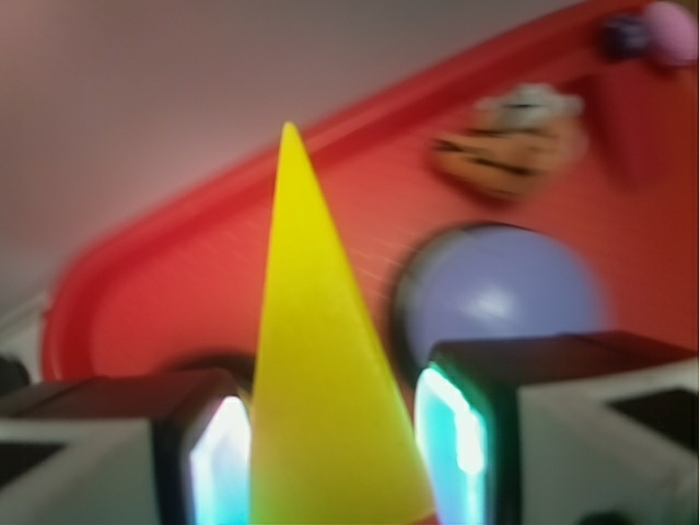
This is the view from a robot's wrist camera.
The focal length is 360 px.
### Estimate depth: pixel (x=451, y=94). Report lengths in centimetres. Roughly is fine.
It's roughly 16 centimetres from the lens.

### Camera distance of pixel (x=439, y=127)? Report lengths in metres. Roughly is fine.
That's 0.17 metres.

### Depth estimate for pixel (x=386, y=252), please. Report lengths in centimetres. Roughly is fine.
17 centimetres.

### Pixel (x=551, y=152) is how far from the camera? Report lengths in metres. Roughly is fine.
0.12 metres from the camera.

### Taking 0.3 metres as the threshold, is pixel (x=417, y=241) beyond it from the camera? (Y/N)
N

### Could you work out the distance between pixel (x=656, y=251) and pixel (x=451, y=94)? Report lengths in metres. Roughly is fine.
Looks like 0.13 metres.

